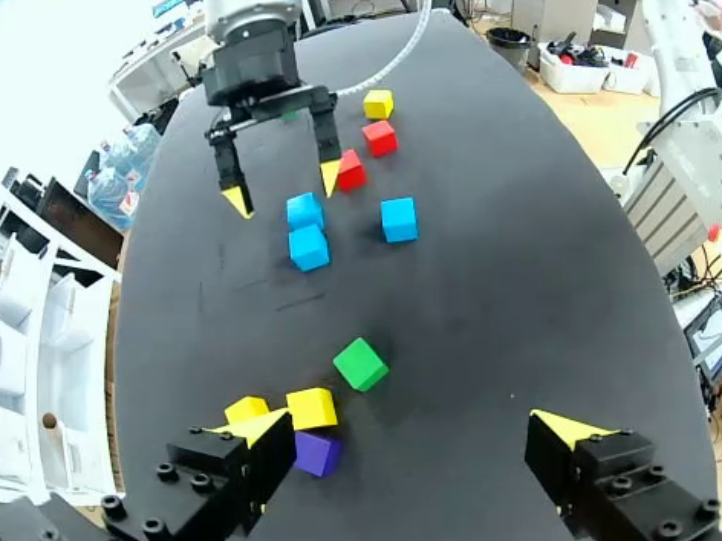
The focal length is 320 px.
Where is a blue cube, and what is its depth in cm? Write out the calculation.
Location: (400, 222)
Edges: (396, 198), (402, 241)
Span in pixels = √((402 − 396)² + (241 − 198)²) = 43 px
Actual span ≈ 4.1 cm
Distance from the camera = focal length × actual span ÷ span in pixels = 320 × 4.1 ÷ 43 = 30.5 cm
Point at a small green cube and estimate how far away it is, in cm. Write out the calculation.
Location: (361, 367)
Edges: (346, 349), (375, 382)
Span in pixels = √((375 − 346)² + (382 − 349)²) = 44 px
Actual span ≈ 3.5 cm
Distance from the camera = focal length × actual span ÷ span in pixels = 320 × 3.5 ÷ 44 = 25.5 cm
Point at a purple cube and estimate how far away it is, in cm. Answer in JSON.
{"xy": [318, 454], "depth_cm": 22.2}
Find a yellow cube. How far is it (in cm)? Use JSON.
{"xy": [380, 103], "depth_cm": 36.2}
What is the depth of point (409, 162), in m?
0.353
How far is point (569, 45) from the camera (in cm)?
129.9
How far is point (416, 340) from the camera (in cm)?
27.8
